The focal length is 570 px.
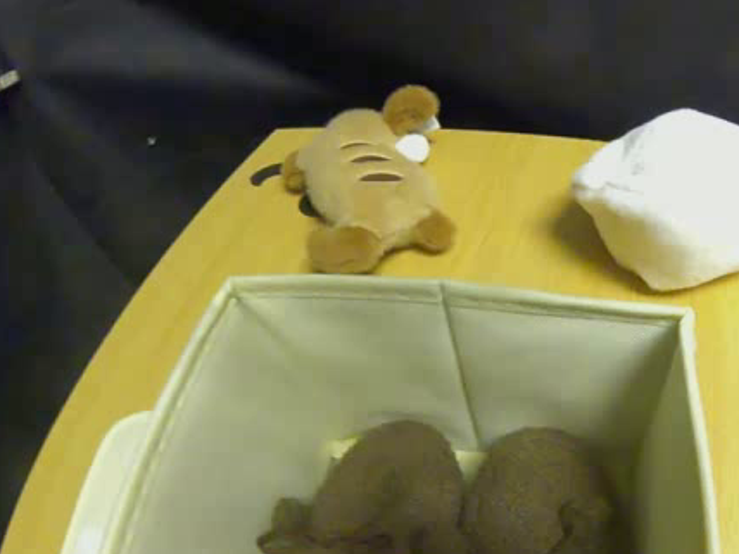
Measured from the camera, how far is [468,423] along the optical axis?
27.9 centimetres

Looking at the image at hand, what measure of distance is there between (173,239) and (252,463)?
2.423 ft

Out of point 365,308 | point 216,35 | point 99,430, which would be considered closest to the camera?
point 365,308

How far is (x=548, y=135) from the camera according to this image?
63.0 centimetres

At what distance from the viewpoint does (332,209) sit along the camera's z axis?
1.551 ft

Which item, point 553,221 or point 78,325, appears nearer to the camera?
point 553,221

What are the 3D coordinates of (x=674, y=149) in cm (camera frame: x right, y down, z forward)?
(20.0, -10.9, 34.3)

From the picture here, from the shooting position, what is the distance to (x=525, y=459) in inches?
9.60

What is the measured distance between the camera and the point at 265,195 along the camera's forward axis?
599 mm

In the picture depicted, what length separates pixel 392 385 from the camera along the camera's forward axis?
27.4 centimetres

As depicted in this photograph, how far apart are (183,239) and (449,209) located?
10.98 inches

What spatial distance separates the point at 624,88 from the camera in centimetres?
55.3

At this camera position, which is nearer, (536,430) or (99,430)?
(536,430)

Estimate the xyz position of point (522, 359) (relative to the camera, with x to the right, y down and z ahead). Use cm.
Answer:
(6.4, 4.0, 22.9)

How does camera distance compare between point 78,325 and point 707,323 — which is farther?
point 78,325

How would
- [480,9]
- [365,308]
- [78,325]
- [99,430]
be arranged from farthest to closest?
[78,325], [480,9], [99,430], [365,308]

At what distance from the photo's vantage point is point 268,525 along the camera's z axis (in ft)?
0.81

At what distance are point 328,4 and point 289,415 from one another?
547mm

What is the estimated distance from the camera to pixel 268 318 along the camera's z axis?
0.856 ft

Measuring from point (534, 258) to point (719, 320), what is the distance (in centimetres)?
16.0

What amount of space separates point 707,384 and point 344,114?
1.486ft

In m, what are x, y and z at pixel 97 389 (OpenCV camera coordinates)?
(-0.251, 0.098, 0.460)

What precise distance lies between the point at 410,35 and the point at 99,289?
63.2cm
